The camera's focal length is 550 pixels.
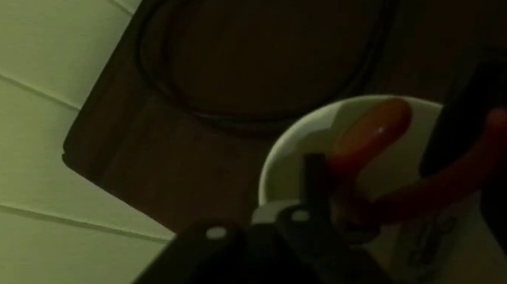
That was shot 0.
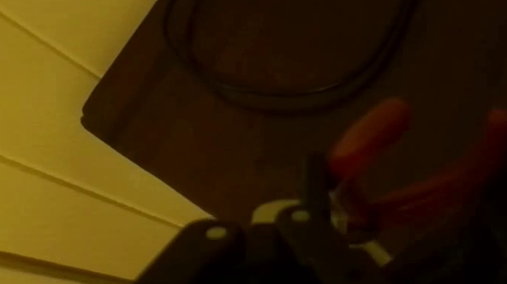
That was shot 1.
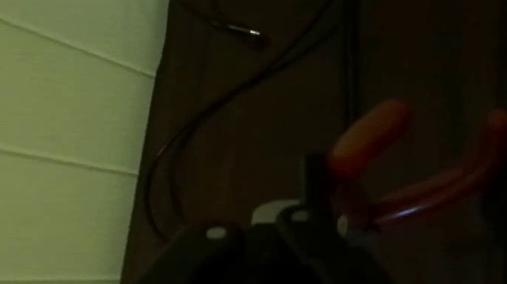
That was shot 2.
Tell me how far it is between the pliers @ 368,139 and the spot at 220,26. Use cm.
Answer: 25.1
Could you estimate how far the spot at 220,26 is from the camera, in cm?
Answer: 38.1
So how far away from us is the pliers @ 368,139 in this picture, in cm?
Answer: 15.0
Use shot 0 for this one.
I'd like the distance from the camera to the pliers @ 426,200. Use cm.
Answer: 14.8
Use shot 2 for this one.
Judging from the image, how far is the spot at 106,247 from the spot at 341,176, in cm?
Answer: 32.0
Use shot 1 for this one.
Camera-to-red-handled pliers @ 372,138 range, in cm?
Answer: 15.2
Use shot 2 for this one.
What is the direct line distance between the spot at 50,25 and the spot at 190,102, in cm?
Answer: 10.9
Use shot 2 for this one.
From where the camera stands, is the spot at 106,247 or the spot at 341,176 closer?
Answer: spot at 341,176
